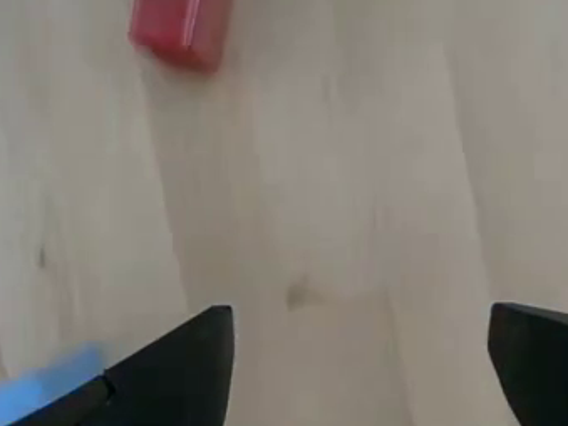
Operator: which is deeper the spot at pixel 480,175 or the blue block located at 37,391
Format: JSON
Robot: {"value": "spot at pixel 480,175"}
Operator: What distance is the spot at pixel 354,62 from the camera at in mm? Format: JSON
Robot: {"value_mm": 255}
Operator: Tell me how far into the scene the spot at pixel 510,185 sits, measured from the camera. Report lengths in mm. Format: JSON
Robot: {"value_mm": 249}
